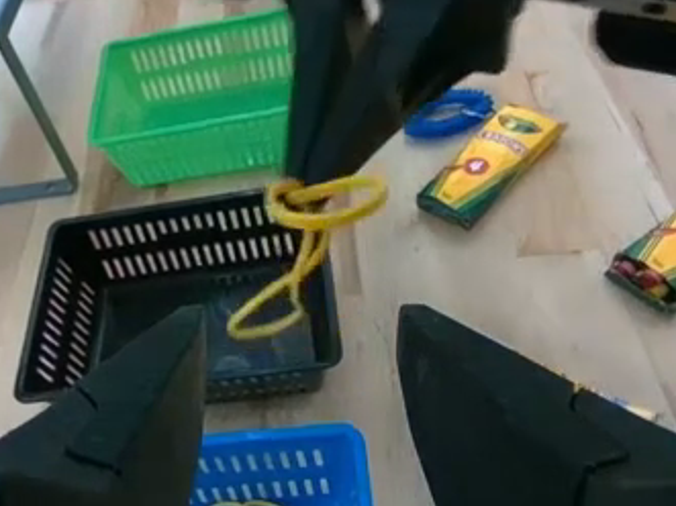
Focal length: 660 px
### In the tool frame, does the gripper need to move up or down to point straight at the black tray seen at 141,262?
To aim directly at the black tray seen at 141,262, the end effector must shift, in its own frame, down.

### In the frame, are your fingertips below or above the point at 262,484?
The fingertips appear above the point at 262,484 in the frame.

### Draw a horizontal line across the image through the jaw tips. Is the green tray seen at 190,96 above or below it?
The green tray seen at 190,96 appears above the jaw tips in the image.

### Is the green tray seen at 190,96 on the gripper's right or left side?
Easy: left.

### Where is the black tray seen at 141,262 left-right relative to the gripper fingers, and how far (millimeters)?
Roughly 72 mm to the left.

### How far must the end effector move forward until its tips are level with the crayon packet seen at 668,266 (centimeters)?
Roughly 20.1 cm.

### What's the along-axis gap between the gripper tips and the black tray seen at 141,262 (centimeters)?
Something like 26.3 cm.

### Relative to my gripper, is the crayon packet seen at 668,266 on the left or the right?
Right, as far as I can tell.

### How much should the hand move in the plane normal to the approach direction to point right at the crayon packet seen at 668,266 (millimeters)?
Shift 199 mm to the right and 80 mm down.

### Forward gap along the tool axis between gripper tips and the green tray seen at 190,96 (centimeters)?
Around 41.2 cm forward.

